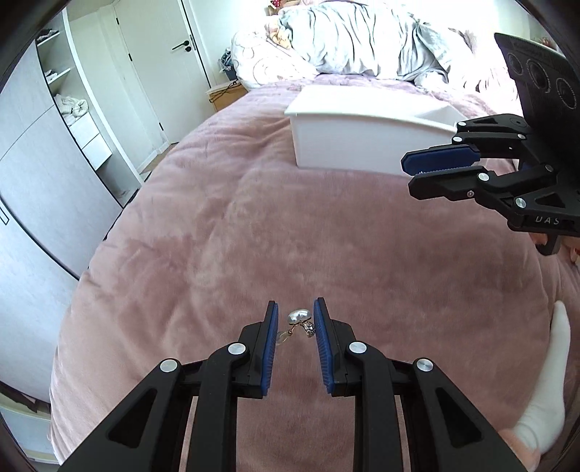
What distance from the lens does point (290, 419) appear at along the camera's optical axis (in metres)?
0.136

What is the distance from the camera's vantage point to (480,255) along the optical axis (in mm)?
190

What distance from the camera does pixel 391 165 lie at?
27.9cm

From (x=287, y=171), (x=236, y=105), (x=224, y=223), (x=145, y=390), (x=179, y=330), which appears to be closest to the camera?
(x=145, y=390)

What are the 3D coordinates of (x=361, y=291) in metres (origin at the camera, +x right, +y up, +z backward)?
(0.065, -0.039, -0.202)

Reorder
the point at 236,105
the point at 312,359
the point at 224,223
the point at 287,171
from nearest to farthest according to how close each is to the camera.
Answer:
the point at 312,359
the point at 224,223
the point at 287,171
the point at 236,105

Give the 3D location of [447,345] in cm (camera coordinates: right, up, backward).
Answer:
(13.8, -8.5, -15.1)

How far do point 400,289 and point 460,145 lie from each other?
0.141m

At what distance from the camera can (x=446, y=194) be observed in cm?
10.8

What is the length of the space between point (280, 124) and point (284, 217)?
283mm

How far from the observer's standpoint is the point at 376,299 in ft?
0.639

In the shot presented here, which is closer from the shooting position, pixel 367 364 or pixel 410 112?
pixel 367 364

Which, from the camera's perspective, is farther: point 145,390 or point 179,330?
point 179,330

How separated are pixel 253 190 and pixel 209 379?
27.2 centimetres

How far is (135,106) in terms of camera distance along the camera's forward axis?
1468 millimetres

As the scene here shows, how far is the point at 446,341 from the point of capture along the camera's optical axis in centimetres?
15.4

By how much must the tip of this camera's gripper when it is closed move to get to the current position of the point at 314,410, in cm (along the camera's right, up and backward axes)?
(1.7, -8.9, -1.0)

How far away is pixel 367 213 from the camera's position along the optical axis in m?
0.251

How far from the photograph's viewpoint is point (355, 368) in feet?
0.232

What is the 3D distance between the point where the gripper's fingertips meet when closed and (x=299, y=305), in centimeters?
7.3

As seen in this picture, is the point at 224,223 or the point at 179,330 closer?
the point at 179,330

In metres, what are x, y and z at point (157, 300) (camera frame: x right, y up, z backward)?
(-0.153, -0.056, -0.214)

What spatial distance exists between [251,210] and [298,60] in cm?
83.2

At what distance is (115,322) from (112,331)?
0.013m

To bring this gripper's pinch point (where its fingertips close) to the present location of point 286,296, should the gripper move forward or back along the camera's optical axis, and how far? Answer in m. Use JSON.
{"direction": "forward", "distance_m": 0.077}

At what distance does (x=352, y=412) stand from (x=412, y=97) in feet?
1.550

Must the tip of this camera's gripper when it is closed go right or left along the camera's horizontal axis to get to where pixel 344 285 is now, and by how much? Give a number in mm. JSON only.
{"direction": "right", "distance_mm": 50}
